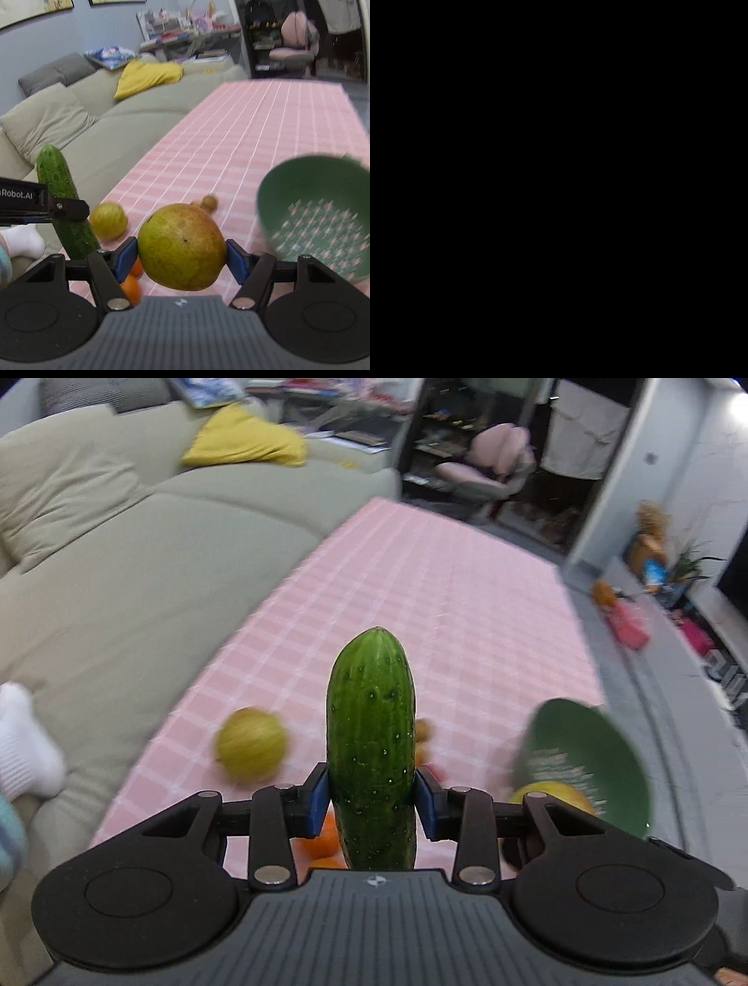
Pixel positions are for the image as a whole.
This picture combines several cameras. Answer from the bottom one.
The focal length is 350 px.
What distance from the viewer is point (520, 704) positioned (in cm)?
47.1

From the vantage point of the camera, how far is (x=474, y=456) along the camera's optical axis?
2.00 metres

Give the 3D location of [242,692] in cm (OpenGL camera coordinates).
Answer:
(-14.9, -0.3, -37.2)

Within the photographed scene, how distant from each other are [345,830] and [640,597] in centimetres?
251.2

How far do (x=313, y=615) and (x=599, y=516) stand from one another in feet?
9.51

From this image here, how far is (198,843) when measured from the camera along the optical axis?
0.07 m

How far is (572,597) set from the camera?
1.96 m

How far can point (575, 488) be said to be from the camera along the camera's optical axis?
2.57 m

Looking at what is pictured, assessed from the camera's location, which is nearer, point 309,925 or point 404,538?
point 309,925

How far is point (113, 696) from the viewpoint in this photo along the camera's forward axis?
1.053 feet

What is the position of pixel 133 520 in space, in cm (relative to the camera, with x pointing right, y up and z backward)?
(-53.4, 37.3, -56.5)

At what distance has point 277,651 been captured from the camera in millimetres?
426

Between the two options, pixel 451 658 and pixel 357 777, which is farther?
pixel 451 658

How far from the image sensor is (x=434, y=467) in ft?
7.79

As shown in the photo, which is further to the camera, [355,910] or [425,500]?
[425,500]

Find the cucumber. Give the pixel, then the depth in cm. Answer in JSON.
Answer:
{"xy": [372, 734], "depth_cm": 11.6}

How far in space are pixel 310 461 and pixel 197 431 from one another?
468 millimetres

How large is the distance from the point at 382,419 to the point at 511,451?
3.372 feet
